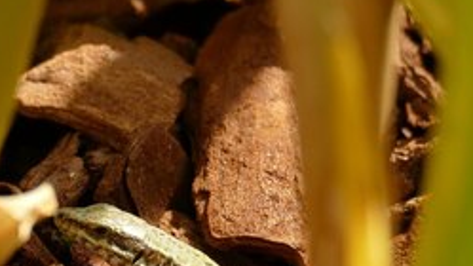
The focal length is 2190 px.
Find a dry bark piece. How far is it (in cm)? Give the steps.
Position in the image: (247, 141)
Edges: (236, 12), (261, 251)
Size in the image = √((261 − 236)² + (251 − 12)²) = 240 px
Actual size ≈ 4.8 cm
Distance = focal length × actual size ÷ size in the image = 2190 × 4.8 ÷ 240 = 43.8 cm
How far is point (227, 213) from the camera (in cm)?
42.8
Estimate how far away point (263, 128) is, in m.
0.438
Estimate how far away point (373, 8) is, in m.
0.295
